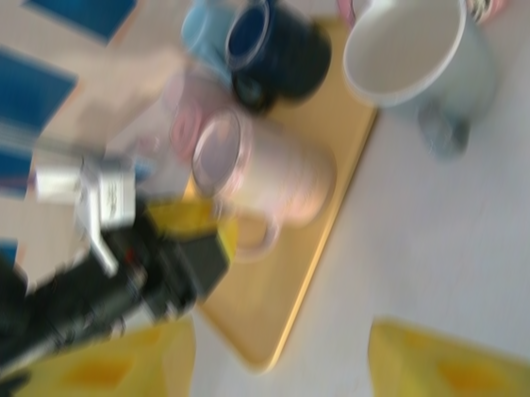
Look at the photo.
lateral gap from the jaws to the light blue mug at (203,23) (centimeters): 9 left
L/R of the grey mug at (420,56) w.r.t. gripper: right
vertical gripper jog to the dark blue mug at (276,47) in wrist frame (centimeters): 5 up
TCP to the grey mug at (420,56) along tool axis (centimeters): 18
